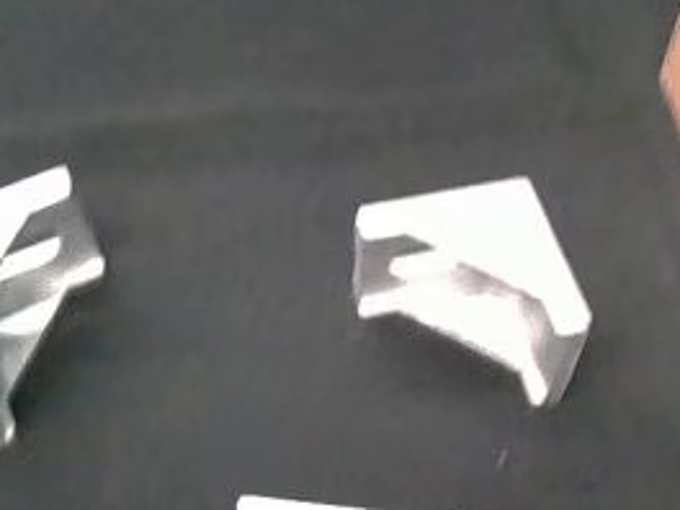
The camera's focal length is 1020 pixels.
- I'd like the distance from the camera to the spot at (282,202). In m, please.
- 0.264 metres.
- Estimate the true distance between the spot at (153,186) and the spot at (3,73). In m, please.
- 0.060 metres.
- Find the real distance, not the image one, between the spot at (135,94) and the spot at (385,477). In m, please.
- 0.129 metres.
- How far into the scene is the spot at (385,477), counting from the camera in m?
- 0.223 metres.
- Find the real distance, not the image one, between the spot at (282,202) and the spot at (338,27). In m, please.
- 0.064 metres.
